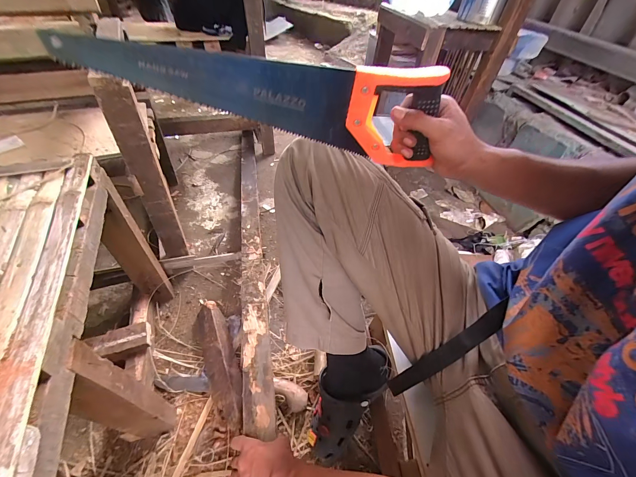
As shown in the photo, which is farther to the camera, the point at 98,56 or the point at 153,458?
the point at 153,458

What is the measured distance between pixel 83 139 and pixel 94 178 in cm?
25.2

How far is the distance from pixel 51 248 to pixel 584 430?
0.56m

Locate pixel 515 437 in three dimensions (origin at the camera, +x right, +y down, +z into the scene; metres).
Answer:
(0.208, 0.209, 0.287)

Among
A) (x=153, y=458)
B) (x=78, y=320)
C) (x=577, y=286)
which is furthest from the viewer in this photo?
(x=153, y=458)

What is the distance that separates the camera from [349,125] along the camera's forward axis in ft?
1.09

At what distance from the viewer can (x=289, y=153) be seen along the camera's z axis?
396 mm

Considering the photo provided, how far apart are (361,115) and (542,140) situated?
940 millimetres

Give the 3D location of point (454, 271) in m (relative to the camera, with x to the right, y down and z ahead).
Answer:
(0.206, 0.050, 0.411)

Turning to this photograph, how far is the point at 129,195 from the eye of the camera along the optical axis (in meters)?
0.64

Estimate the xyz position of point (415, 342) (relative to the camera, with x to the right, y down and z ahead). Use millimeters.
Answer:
(138, 147, 385)

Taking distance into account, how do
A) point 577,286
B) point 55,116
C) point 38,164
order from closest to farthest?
point 577,286 < point 38,164 < point 55,116

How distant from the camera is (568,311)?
9.76 inches

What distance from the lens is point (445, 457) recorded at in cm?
30.9

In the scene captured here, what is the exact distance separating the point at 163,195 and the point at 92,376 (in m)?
0.43

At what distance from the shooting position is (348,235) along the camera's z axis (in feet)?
1.27

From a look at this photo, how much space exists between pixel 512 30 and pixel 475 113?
261 mm

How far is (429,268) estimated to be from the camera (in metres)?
0.40

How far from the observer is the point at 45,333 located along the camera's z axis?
0.27 m

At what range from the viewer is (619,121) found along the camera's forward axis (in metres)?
0.86

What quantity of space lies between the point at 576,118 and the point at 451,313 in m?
0.97

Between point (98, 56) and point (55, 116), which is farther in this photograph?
point (55, 116)

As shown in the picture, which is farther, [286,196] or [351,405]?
[351,405]
